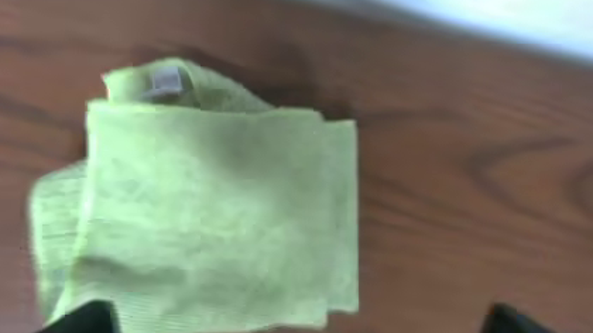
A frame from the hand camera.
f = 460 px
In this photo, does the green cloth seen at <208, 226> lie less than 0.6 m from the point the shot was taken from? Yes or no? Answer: Yes.
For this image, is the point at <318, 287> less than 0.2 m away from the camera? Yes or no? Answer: No.
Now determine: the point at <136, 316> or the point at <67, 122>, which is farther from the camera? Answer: The point at <67, 122>.
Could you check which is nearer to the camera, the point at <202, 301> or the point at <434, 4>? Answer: The point at <202, 301>.
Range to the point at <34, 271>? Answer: 0.281 m.
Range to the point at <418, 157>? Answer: 0.342 m.
